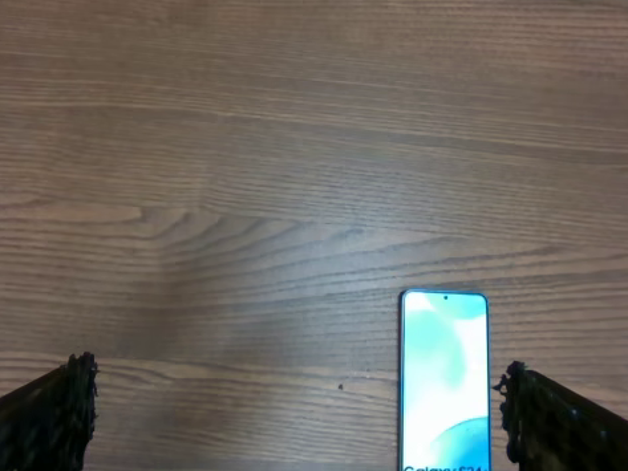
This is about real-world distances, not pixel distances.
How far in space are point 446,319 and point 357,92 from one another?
216mm

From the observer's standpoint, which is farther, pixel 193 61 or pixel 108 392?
pixel 193 61

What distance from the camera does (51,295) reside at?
33.6 cm

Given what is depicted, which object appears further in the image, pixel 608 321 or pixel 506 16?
pixel 506 16

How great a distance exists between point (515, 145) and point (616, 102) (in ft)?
0.394

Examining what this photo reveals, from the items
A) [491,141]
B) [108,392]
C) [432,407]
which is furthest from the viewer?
[491,141]

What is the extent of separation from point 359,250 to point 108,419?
240mm

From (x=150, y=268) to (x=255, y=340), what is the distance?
0.103 metres

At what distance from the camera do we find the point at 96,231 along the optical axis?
34.8 cm

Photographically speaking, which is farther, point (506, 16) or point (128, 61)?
point (506, 16)

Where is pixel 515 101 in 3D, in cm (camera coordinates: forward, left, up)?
(41.4, -19.2, 12.8)

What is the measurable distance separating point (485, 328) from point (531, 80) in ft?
0.801

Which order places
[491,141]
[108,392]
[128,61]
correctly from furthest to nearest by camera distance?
[491,141]
[128,61]
[108,392]

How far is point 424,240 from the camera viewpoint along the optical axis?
380 millimetres

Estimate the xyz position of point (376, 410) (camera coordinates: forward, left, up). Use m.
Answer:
(0.352, -0.051, -0.143)

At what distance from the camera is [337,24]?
15.91 inches

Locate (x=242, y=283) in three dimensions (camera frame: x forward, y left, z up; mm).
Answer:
(355, 59, -39)

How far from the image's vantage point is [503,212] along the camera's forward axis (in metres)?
0.394

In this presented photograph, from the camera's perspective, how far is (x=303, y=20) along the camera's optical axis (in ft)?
1.314

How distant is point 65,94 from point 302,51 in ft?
0.690

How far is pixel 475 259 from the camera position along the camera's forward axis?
1.257 feet

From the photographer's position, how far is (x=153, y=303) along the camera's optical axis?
0.344 metres

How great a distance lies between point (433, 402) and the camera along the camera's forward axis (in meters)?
0.351
